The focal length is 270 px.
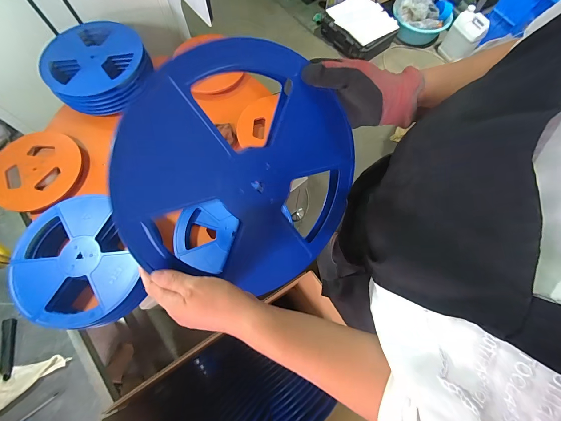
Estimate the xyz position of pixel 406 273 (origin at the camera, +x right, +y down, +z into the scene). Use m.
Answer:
(0.106, 0.052, 0.225)

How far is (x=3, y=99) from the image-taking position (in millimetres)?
953

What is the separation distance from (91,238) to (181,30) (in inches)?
38.05

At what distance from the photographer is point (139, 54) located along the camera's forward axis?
866mm

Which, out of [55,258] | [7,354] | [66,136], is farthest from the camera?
[66,136]

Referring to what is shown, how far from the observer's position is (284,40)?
1734 millimetres

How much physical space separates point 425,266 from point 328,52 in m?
1.829

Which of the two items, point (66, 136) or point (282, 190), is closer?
point (282, 190)

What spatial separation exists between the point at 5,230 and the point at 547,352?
123.4 centimetres

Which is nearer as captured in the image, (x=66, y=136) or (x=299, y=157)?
(x=299, y=157)

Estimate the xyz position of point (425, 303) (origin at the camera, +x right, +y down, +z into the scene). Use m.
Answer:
(0.112, 0.072, 0.206)

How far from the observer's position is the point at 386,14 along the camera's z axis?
1651 mm

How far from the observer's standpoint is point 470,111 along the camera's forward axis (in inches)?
8.53

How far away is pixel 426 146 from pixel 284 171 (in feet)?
0.555

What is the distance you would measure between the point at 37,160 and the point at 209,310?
2.991 ft

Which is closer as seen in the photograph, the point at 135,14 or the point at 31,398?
the point at 31,398

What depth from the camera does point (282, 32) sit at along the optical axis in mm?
1736

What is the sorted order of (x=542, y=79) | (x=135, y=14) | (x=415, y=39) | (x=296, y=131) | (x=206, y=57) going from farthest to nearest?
(x=415, y=39)
(x=135, y=14)
(x=296, y=131)
(x=206, y=57)
(x=542, y=79)

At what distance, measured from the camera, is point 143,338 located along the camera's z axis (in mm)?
1064

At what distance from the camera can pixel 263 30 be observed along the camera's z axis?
1.723m

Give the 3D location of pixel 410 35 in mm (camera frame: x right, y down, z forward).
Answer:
(810, -1083, 1662)

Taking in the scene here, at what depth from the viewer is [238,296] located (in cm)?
28.6

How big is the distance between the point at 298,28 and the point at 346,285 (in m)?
1.863
